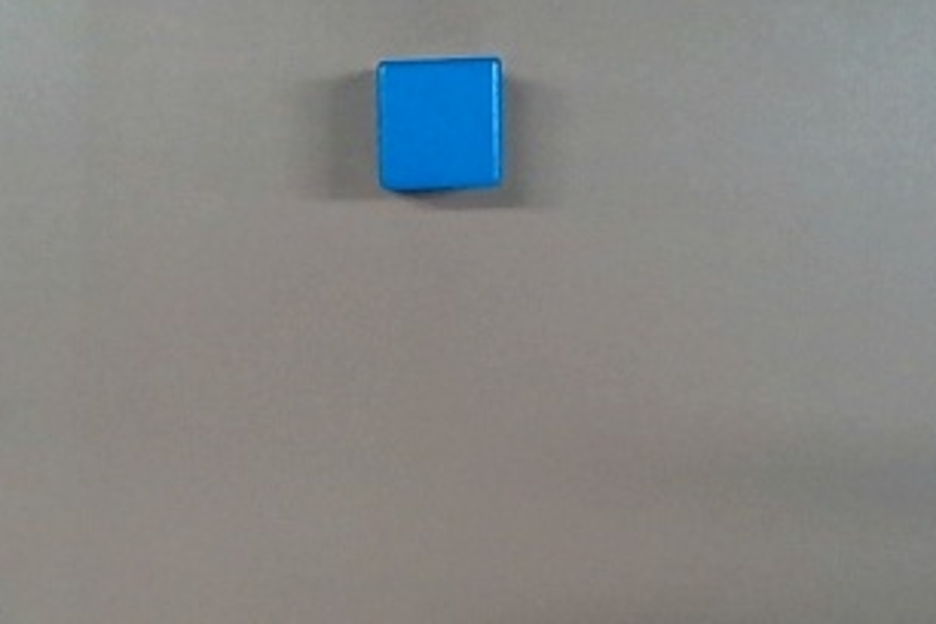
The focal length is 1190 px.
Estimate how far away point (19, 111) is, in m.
0.517
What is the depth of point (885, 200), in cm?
52.6
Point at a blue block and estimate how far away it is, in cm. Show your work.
Position in the image: (438, 102)
Edges: (439, 60), (444, 189)
Span in the image = √((444 − 439)² + (189 − 60)²) = 129 px
True span ≈ 4.9 cm
Depth = focal length × true span ÷ span in the image = 1190 × 4.9 ÷ 129 = 45.2 cm
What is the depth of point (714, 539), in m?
0.570
